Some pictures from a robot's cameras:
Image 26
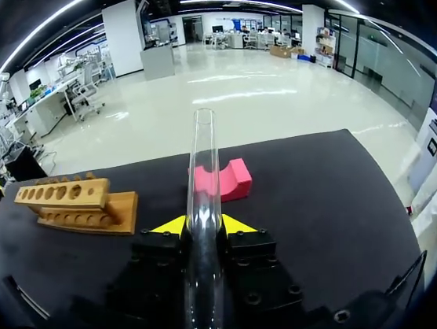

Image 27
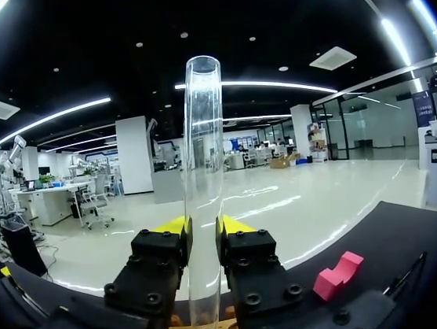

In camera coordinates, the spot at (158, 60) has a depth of 2.77 metres.
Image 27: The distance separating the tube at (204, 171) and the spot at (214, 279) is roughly 0.07 metres.
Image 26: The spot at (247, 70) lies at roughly 3.23 metres from the camera.
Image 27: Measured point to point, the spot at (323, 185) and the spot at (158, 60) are 4.37 metres apart.
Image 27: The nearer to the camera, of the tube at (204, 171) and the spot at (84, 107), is the tube at (204, 171).
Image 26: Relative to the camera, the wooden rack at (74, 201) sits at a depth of 0.13 metres.
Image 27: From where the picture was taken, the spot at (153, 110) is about 4.70 metres away.
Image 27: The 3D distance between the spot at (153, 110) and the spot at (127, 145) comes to 1.37 metres.
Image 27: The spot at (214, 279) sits 0.08 metres from the camera.
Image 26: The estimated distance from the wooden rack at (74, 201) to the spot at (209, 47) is 6.56 metres.
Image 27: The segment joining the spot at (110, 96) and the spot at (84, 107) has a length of 0.83 metres.
